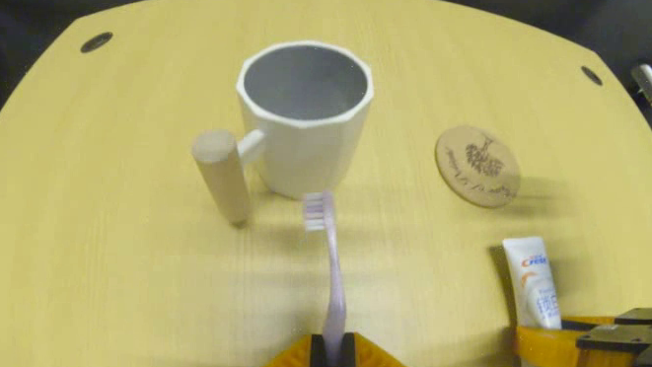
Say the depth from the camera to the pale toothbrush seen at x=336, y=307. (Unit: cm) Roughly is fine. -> 15 cm, roughly.
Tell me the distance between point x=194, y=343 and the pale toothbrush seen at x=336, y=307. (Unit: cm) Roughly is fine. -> Around 12 cm, point to point.
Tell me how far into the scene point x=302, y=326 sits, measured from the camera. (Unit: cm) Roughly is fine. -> It's about 20 cm away.
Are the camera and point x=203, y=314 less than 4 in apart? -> No
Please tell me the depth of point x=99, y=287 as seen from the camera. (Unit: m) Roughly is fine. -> Depth: 0.19 m.
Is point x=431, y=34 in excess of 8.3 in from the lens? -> Yes
